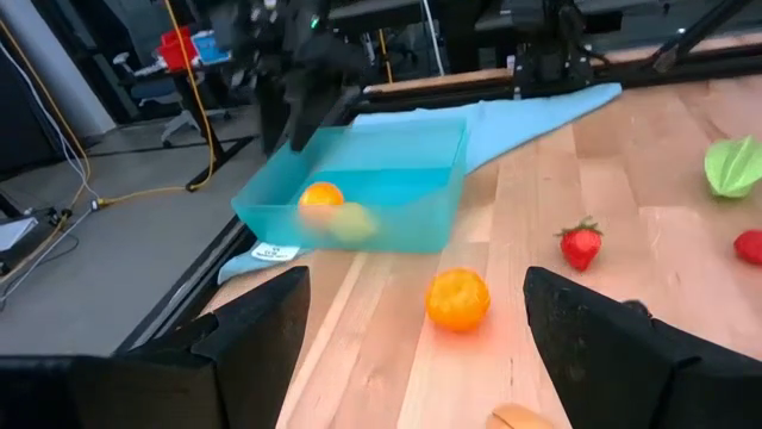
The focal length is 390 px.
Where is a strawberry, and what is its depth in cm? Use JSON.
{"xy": [580, 238], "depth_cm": 32.7}
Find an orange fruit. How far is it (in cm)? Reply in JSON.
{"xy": [458, 292], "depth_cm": 29.7}
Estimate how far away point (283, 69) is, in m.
0.407
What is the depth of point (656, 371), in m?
0.062
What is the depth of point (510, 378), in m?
0.272
